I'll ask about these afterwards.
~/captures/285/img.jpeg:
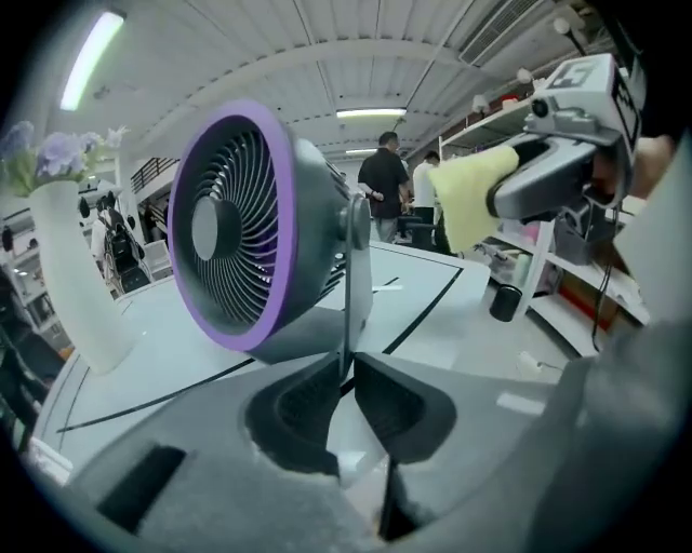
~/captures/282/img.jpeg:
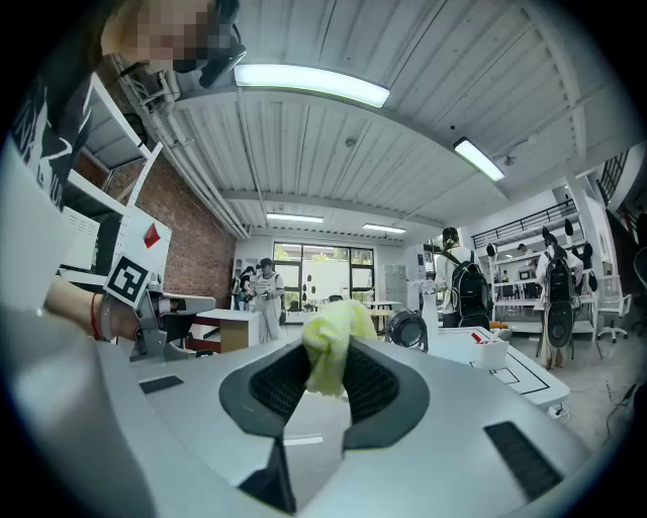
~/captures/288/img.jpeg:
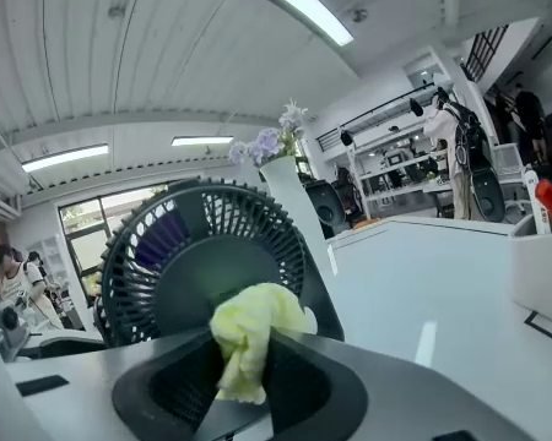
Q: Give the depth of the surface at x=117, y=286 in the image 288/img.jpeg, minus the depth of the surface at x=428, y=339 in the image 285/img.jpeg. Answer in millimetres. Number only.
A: -67
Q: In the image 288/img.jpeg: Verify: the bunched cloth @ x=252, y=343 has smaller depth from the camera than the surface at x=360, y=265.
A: Yes.
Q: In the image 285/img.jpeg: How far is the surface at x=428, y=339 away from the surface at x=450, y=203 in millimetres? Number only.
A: 121
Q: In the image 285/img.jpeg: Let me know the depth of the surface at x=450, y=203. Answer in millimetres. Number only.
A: 94
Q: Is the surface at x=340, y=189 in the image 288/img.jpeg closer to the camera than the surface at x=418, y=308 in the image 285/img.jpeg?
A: No.
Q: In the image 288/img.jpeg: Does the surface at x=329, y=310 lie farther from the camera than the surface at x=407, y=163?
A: No.
